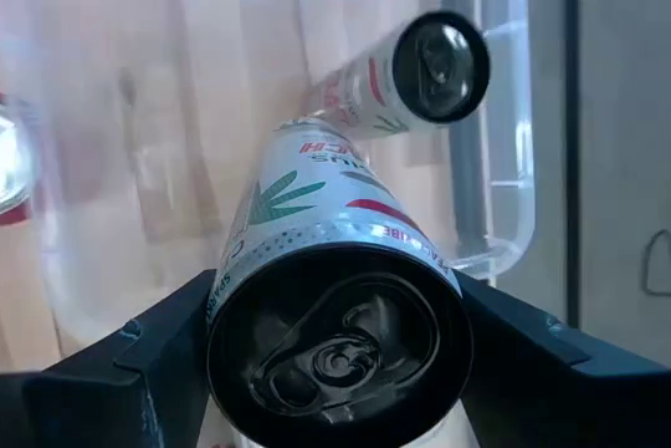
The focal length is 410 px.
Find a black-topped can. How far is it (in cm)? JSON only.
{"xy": [342, 350], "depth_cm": 8.1}
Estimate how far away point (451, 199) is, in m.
0.39
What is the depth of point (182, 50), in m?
0.31
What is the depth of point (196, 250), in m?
0.33
